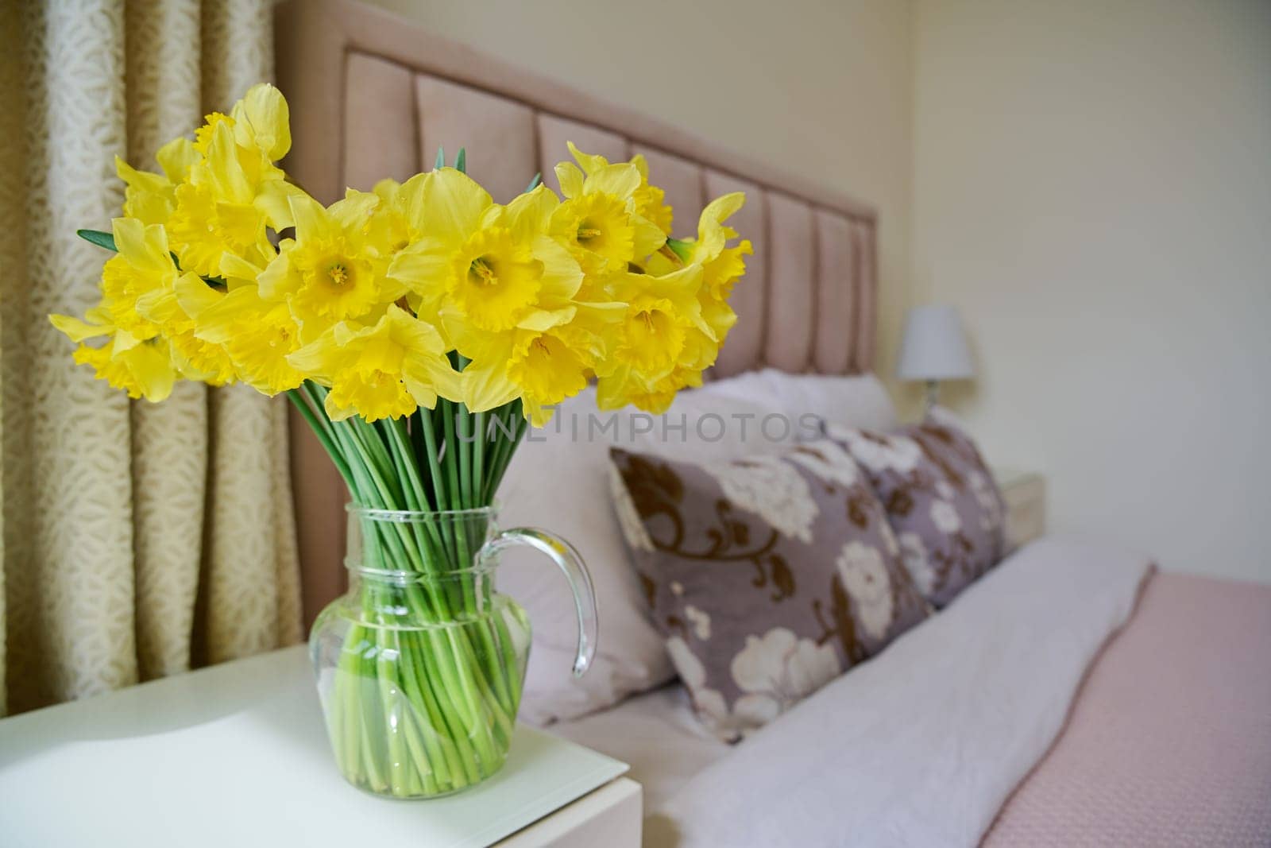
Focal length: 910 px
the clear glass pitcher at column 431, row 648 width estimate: 17.0 centimeters
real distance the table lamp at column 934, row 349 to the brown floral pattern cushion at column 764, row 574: 145.2 centimeters
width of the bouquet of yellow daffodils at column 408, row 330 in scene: 35.1 centimeters
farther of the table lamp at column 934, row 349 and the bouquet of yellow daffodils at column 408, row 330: The table lamp
